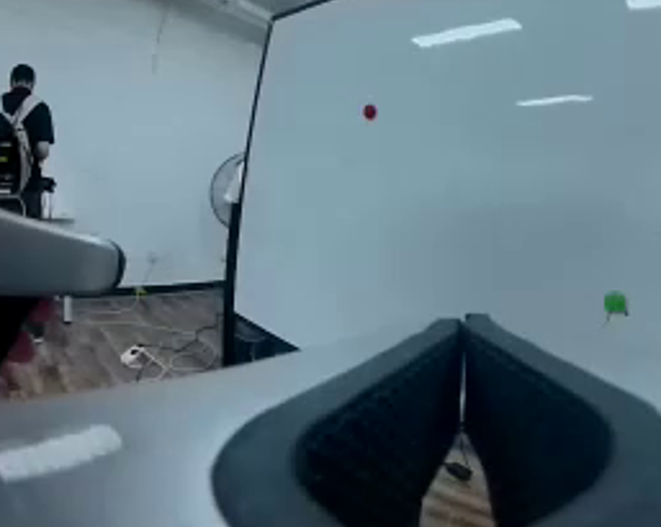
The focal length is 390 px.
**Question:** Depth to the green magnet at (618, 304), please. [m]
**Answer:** 0.449 m.

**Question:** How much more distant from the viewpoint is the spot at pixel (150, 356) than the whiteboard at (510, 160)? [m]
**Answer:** 1.956 m.

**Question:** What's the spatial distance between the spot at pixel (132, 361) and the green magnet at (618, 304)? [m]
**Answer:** 2.485 m.

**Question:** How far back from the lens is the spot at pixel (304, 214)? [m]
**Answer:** 0.913 m.

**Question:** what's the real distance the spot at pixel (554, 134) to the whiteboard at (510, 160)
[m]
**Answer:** 0.081 m.

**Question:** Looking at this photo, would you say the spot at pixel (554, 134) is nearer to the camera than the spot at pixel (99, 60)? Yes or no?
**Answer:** Yes.

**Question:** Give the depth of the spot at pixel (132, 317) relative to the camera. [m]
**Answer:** 3.034 m.

